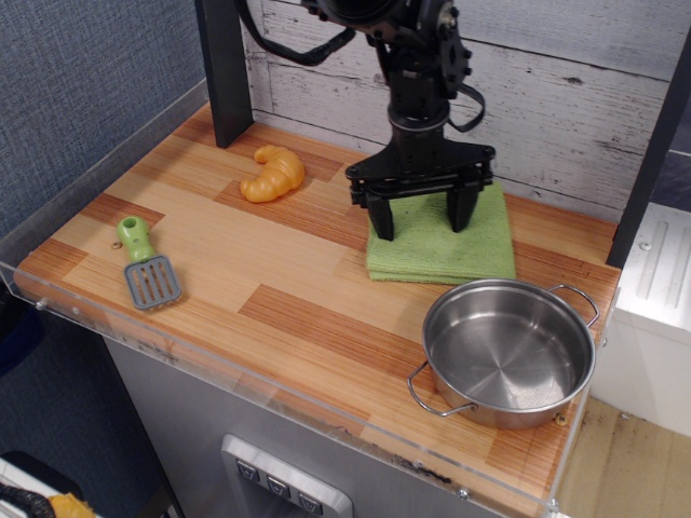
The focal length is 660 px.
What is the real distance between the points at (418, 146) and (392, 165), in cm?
3.1
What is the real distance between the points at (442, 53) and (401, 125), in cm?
5.6
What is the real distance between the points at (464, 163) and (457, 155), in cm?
0.9
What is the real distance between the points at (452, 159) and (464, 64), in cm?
6.8
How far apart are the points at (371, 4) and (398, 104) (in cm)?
12.1
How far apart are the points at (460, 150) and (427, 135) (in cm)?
4.3
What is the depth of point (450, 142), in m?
0.461
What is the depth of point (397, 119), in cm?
41.3
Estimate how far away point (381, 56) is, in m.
0.394
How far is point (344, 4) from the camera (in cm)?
29.7
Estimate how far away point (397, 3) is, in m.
0.294
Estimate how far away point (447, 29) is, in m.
0.358
